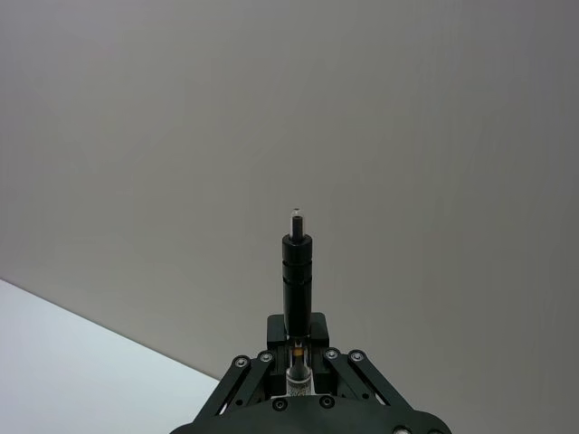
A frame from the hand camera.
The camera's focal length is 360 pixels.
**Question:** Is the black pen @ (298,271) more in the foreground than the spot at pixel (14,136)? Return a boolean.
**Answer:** True

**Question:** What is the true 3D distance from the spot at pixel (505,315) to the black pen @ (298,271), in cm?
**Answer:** 20.2 centimeters

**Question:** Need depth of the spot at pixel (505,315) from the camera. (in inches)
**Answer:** 10.0 inches

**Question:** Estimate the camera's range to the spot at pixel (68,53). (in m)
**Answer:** 0.415 meters

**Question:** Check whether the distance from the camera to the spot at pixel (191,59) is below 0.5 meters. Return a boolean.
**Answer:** True

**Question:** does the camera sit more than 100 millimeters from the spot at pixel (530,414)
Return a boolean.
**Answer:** True

